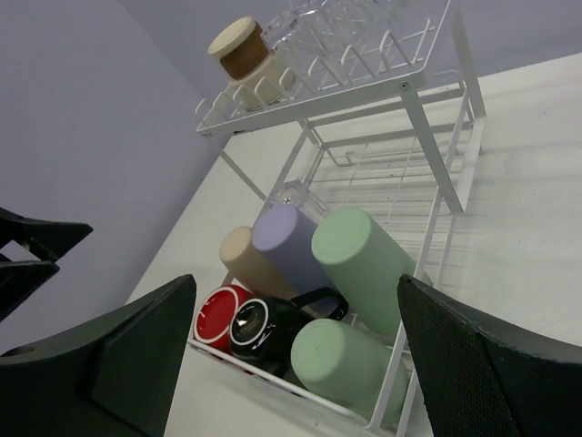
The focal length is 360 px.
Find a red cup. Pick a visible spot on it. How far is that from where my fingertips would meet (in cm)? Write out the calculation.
Where the fingertips would meet: at (294, 267), depth: about 14.9 cm
Red cup: at (213, 319), depth: about 41.4 cm
Ahead = object depth - fingertip depth = 41.4 - 14.9 = 26.5 cm
Right of the fingertips: about -9.7 cm
Down from the fingertips: about 9.2 cm
Total distance = sqrt(ahead^2 + right^2 + down^2) = sqrt(26.5^2 + (-9.7)^2 + 9.2^2) = 29.7 cm
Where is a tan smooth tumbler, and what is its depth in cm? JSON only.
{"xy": [247, 264], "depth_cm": 42.7}
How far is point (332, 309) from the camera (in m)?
0.41
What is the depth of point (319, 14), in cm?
38.9
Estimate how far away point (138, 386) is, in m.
0.09
